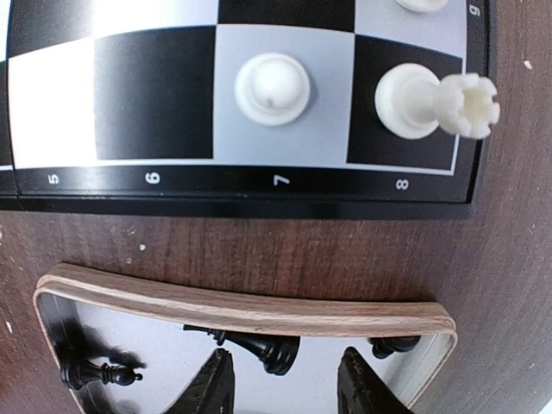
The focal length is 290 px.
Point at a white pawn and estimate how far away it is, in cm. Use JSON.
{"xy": [272, 89], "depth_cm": 5.8}
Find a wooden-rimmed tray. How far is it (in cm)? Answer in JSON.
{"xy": [251, 306], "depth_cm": 9.1}
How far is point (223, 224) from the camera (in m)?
0.090
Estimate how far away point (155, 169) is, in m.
0.066
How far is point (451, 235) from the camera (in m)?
0.098
